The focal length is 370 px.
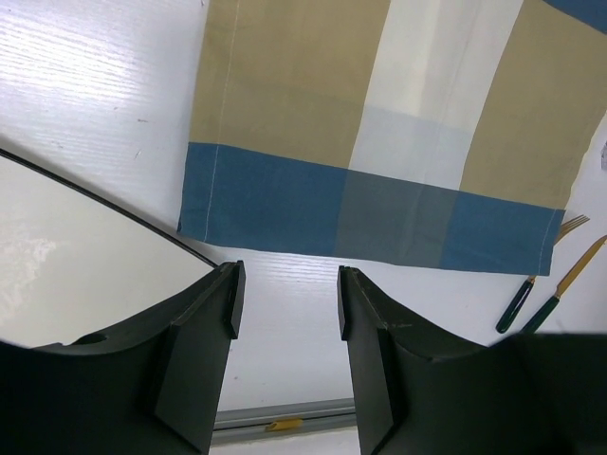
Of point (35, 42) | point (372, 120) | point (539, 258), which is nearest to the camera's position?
point (35, 42)

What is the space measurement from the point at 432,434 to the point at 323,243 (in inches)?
12.29

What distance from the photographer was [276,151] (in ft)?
1.050

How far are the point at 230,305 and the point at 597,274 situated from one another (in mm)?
641

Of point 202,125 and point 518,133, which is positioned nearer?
point 202,125

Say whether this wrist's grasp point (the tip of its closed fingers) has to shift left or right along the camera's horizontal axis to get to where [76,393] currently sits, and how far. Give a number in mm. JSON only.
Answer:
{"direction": "left", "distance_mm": 26}

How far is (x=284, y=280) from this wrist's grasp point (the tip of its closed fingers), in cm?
22.9

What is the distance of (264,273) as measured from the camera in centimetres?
36.5

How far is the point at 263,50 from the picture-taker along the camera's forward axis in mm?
288

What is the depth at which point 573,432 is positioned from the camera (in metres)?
0.029

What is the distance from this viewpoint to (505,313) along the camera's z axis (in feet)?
1.704

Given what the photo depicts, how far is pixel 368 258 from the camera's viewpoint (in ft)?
1.289

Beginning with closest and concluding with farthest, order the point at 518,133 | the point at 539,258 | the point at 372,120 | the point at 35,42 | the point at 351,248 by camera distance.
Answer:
the point at 35,42 < the point at 372,120 < the point at 351,248 < the point at 518,133 < the point at 539,258

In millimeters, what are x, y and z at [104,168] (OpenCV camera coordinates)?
(-152, -48, 283)

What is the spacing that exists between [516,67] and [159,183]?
0.364m

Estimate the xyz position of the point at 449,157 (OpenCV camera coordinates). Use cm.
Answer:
(15.1, -7.6, 38.5)

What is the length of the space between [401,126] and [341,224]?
0.109 meters

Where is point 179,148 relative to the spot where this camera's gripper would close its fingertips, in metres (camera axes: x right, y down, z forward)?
(-0.093, -0.082, 0.147)

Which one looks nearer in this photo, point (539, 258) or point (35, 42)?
point (35, 42)

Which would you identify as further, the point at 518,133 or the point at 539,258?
the point at 539,258

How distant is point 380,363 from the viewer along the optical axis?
0.076m

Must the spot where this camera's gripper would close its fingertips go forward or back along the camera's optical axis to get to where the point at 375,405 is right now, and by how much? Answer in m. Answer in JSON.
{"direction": "back", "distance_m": 0.068}

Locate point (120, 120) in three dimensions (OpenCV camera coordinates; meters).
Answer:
(-0.136, -0.082, 0.275)

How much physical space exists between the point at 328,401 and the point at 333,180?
0.937ft

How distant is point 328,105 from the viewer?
12.64 inches

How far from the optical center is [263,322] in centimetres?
38.7

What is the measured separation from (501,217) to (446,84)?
18.0 centimetres
